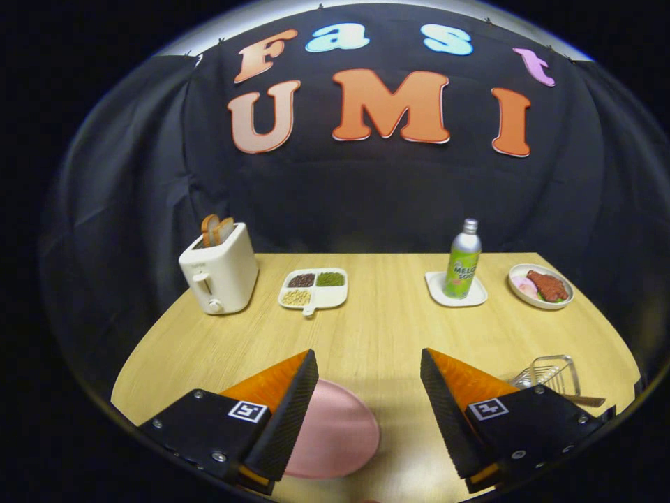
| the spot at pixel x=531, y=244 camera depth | 66.6 centimeters. |
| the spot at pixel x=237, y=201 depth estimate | 82.5 centimeters. |
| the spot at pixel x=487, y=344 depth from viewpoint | 31.6 centimeters. |
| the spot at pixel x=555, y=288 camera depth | 36.1 centimeters. |
